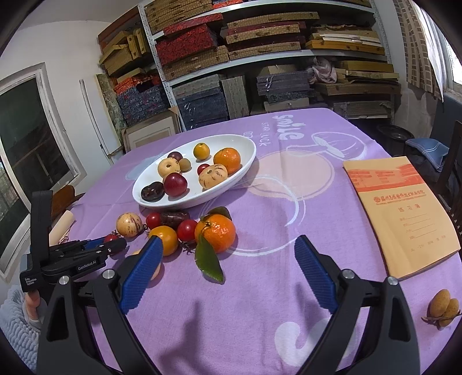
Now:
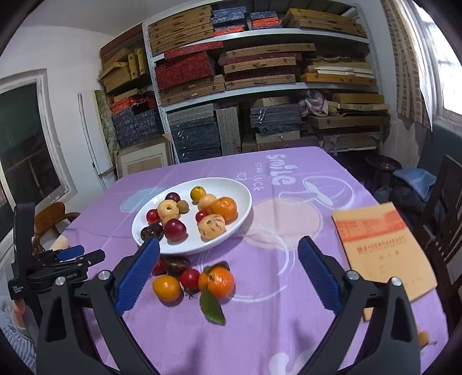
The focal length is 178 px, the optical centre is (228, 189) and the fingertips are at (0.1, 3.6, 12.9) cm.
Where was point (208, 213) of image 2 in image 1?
[209, 165]
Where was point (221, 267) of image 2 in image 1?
[220, 215]
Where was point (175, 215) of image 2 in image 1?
[176, 171]
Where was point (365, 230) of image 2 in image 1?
[381, 181]
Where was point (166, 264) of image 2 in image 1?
[163, 217]
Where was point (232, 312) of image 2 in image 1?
[232, 268]
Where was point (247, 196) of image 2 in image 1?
[252, 146]
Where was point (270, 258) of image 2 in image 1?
[277, 208]
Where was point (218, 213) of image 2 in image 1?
[219, 163]
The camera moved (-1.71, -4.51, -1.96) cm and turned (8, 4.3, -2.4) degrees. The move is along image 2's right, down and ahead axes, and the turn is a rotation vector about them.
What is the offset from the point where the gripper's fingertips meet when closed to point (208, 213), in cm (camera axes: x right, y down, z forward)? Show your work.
Same point in image 1: (209, 165)
Lens distortion: small
Corrected for the turn = (209, 165) rotated by (-8, -4.3, 2.4) degrees = (196, 189)
Shift in y = 189 - 213 = -24 px
Pixels from centre = 189 - 189 = 0 px
Depth = (focal length * move down - pixels from centre * move ahead) / shift = (178 * (-4.51) - 0 * (-1.96)) / (-24) = (-802.78 - 0) / (-24) = -802.78 / (-24) = 33.4 cm
Right of the camera = (x - centre x) * depth / focal length = (208 - 228) * 33.4 / 178 = -3.8 cm
Down from the camera = (y - centre y) * depth / focal length = (213 - 189) * 33.4 / 178 = 4.5 cm
Offset = (right, down, depth) - fingertips = (-3.8, 4.5, 33.4) - (0.1, 3.6, 12.9) = (-3.9, 0.9, 20.5) cm
Would the fingertips close on that exact spot? no
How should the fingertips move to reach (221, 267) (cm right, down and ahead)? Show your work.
Same point in image 1: (220, 215)
Lens distortion: too large to triangulate
Depth: about 21.4 cm
Right of the camera: about -0.9 cm
Down from the camera: about 10.1 cm
Offset = (right, down, depth) - fingertips = (-0.9, 10.1, 21.4) - (0.1, 3.6, 12.9) = (-1.0, 6.5, 8.5) cm
Would the fingertips close on that exact spot? no
